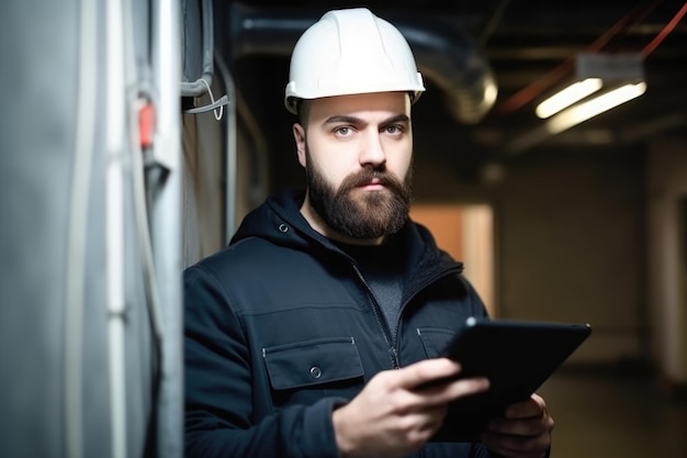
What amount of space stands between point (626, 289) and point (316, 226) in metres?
6.26

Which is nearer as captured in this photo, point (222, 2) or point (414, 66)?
point (414, 66)

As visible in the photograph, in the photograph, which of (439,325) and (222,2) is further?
(222,2)

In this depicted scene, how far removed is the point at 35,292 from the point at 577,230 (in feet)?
22.1

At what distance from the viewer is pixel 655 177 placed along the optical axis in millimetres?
6500

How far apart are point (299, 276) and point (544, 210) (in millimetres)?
6021

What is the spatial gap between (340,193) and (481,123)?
17.0 feet

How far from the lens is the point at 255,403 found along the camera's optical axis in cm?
120

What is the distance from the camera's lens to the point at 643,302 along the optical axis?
6.87 metres

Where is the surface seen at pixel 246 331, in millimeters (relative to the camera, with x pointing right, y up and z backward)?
(-181, -190, -1209)

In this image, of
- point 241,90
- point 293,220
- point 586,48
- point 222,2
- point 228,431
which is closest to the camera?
point 228,431

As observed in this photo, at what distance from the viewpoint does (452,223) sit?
8.88 meters

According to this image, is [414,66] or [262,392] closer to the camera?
[262,392]

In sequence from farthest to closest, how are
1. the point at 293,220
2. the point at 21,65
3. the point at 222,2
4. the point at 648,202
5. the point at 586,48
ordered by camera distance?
the point at 648,202 > the point at 586,48 > the point at 222,2 > the point at 293,220 > the point at 21,65

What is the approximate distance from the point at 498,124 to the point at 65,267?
573 cm

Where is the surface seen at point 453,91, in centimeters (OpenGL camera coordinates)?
(51, 64, -302)

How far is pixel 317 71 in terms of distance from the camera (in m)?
1.37

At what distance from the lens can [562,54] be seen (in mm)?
3920

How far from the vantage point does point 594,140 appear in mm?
6195

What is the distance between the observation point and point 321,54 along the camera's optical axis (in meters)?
1.38

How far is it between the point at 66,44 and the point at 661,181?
6498 mm

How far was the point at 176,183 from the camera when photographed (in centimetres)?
89

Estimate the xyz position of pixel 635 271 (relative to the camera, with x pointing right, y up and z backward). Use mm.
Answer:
(3096, -453, -6883)
